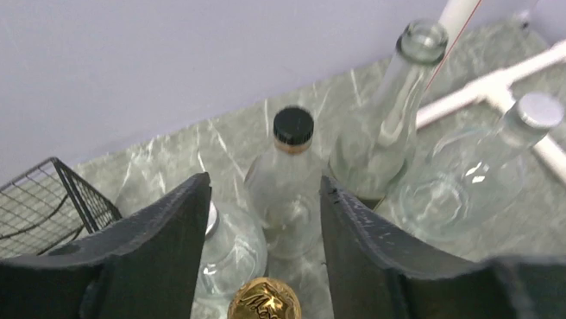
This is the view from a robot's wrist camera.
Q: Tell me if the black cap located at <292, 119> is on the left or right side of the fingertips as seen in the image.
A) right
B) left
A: A
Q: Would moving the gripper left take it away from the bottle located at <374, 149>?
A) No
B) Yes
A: B
